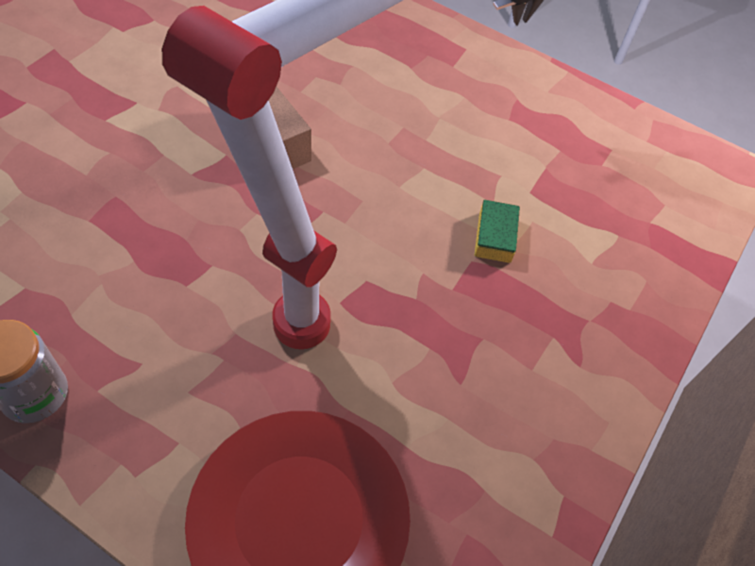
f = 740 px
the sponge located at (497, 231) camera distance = 1.096 m
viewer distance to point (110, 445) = 0.913 m
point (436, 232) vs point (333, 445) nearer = point (333, 445)
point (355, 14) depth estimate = 0.620 m
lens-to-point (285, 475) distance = 0.904 m
